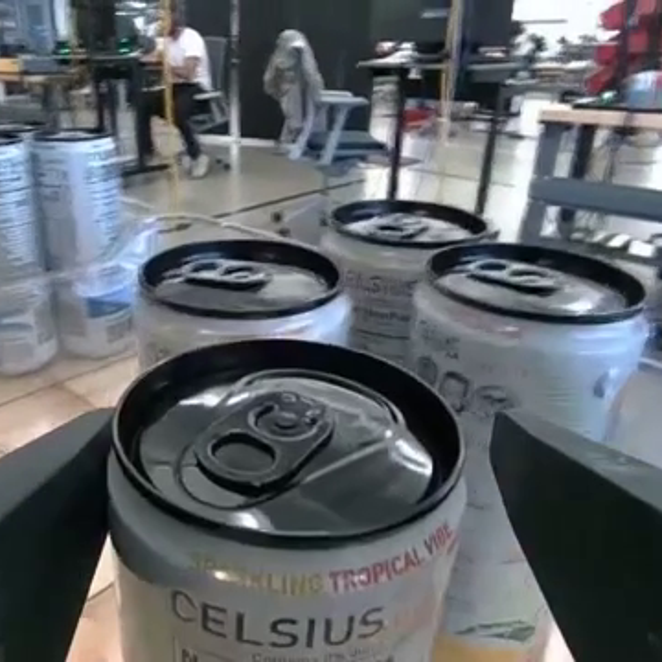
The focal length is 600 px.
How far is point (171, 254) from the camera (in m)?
0.17
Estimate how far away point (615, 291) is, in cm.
16.1
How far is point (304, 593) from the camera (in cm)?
7.6
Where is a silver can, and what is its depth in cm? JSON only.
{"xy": [284, 497], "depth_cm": 8.3}
